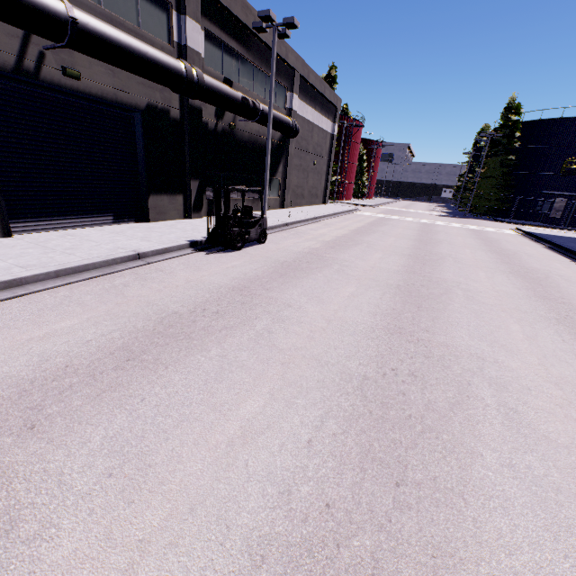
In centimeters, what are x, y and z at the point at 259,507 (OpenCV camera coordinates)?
(-24, 188, 248)

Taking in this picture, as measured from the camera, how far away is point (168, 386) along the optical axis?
148 inches

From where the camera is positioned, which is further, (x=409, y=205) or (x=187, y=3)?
(x=409, y=205)

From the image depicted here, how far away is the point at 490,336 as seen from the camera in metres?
5.93

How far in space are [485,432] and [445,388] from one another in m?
0.78

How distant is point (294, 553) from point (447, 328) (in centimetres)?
529

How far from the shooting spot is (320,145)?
29344mm

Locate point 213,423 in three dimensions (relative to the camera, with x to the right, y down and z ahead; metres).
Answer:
(-0.84, 1.53, 3.26)

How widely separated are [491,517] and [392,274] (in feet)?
25.0

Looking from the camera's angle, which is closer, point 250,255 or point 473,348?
point 473,348

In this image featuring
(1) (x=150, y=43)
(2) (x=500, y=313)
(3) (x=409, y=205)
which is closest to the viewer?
(2) (x=500, y=313)

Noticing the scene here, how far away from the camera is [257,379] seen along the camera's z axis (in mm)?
4035

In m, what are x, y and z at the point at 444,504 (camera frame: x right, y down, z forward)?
(1.43, 1.98, 2.63)

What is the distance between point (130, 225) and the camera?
480 inches

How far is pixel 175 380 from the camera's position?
388 centimetres

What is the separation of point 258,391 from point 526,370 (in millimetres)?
4534

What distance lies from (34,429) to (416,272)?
10302mm

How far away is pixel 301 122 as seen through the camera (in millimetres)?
24469

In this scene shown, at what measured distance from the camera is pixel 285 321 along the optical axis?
5.75m

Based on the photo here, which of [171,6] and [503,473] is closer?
[503,473]

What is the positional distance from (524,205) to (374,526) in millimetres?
48859

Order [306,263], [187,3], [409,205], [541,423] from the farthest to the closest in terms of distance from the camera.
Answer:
[409,205], [187,3], [306,263], [541,423]

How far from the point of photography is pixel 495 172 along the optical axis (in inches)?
1471
